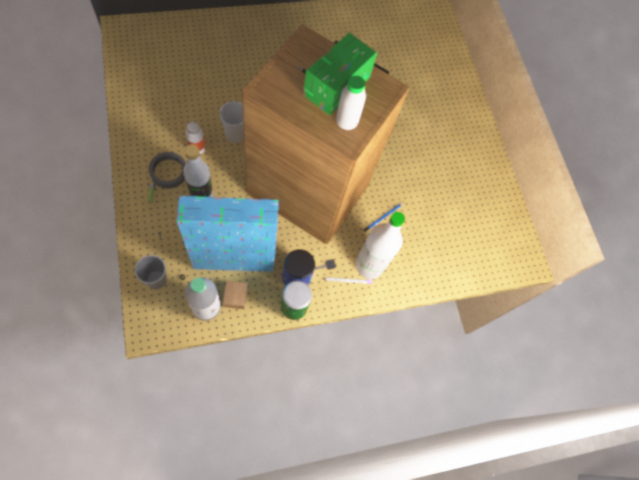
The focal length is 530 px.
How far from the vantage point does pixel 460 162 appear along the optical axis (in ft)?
4.98

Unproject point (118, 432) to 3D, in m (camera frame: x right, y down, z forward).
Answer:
(-0.672, 0.642, 1.769)

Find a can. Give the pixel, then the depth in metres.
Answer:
(299, 267), 1.233 metres

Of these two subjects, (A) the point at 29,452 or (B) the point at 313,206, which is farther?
(A) the point at 29,452

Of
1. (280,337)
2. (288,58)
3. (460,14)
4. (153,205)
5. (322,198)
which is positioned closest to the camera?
(288,58)

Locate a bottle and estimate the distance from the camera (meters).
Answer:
[195,136], 1.364 meters

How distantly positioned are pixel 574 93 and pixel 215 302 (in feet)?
7.02

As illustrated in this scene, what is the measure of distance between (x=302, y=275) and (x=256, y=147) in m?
0.31

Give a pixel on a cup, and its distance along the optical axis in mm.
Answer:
[233,117], 1440 mm

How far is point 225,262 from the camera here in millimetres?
1270

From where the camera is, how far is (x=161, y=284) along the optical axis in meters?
1.26

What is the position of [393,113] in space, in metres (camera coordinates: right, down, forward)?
(0.151, -0.256, 1.073)

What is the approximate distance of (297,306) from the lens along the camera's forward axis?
3.893 feet

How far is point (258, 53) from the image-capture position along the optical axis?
1583 millimetres

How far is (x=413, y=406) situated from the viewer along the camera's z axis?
6.251 feet

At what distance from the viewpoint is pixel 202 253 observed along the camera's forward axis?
121.1cm

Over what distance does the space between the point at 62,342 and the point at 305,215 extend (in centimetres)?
110.7

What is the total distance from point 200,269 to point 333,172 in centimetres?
46.7

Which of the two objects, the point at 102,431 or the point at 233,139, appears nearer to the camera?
the point at 233,139

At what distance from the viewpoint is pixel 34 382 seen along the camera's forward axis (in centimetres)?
179.7
